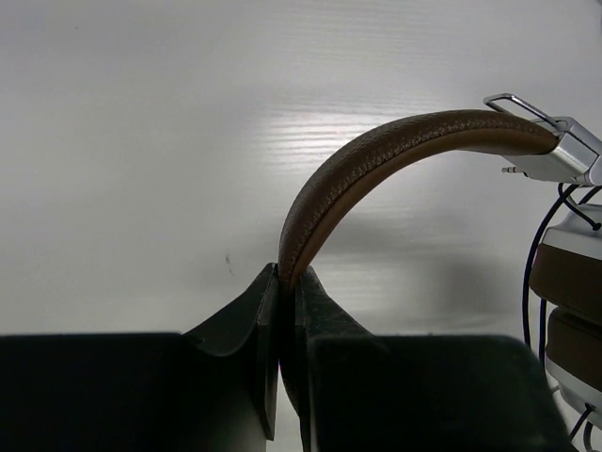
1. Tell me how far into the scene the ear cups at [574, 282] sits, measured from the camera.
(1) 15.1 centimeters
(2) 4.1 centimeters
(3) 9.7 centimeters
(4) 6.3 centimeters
1
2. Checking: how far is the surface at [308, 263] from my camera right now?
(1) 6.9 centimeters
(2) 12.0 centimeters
2
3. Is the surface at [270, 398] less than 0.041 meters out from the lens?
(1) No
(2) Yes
1
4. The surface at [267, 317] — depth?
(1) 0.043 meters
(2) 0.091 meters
2
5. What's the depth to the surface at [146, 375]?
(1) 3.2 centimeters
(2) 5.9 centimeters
1
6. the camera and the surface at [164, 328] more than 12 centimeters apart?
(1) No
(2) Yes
2
